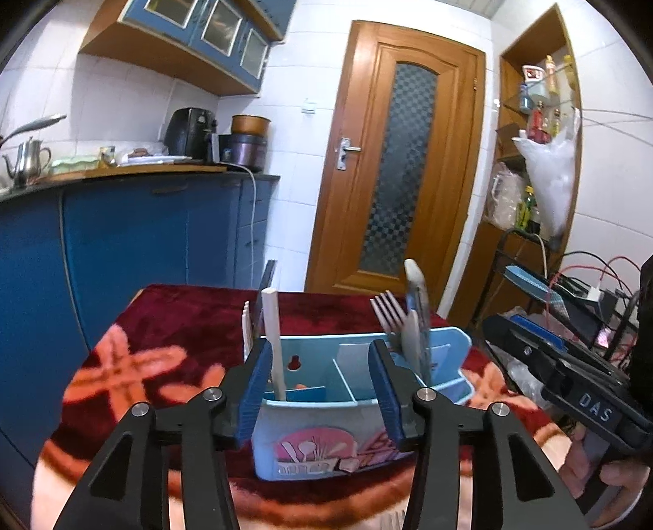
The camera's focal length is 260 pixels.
more remote of the point at [376, 244] and the point at [162, 226]: the point at [376, 244]
depth reading for the point at [246, 424]: 0.069 m
the point at [500, 110] distance from viewpoint: 0.976 m
the point at [461, 96] depth: 1.105 m
viewer distance to the point at [297, 379]: 0.179 m
distance camera to the point at [229, 200]: 1.024 m
